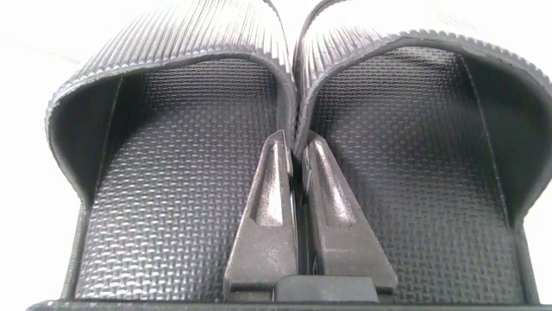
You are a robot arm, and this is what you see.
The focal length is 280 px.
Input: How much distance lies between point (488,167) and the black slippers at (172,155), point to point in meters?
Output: 0.220
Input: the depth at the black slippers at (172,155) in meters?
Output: 0.202
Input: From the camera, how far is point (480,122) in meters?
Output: 0.204
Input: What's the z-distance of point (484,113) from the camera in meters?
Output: 0.206
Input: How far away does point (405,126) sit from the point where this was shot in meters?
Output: 0.203
